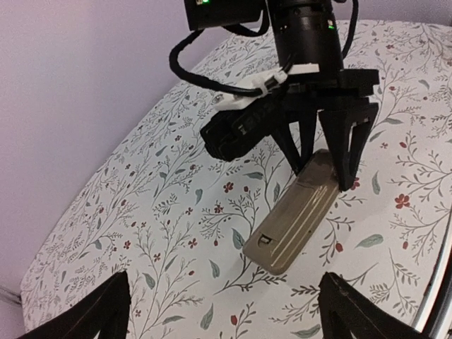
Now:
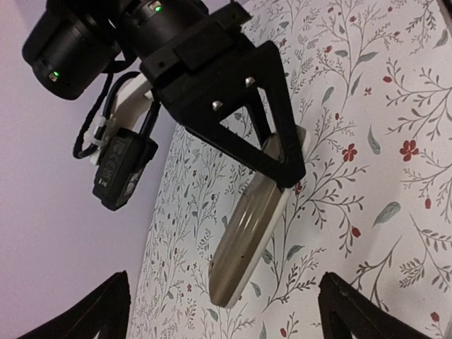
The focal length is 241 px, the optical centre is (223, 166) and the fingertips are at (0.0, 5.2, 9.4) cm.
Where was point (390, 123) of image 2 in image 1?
[394, 176]
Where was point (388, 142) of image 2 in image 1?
[387, 188]
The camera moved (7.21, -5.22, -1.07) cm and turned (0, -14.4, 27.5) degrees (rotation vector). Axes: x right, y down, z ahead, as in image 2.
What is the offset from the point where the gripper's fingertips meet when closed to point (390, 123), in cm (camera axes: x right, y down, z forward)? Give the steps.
In image 1: (394, 176)
Lens distortion: too large to triangulate
Estimated depth ≈ 18.4 cm
Right of the camera ≈ 15.4 cm
Down from the camera ≈ -3.9 cm
From the fingertips = (right, down, depth) - fingertips = (15.4, -3.9, 18.4) - (0.0, 5.2, 9.4) = (15.4, -9.1, 9.0) cm
Between the fingers? no
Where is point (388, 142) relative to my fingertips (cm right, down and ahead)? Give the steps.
In image 1: (387, 188)
Lens distortion: too large to triangulate
Estimated depth ≈ 18.3 cm
Right of the camera ≈ 14.9 cm
Down from the camera ≈ -2.2 cm
From the fingertips = (right, down, depth) - fingertips = (14.9, -2.2, 18.3) - (0.0, 5.2, 9.4) = (14.9, -7.4, 8.9) cm
Between the fingers? no
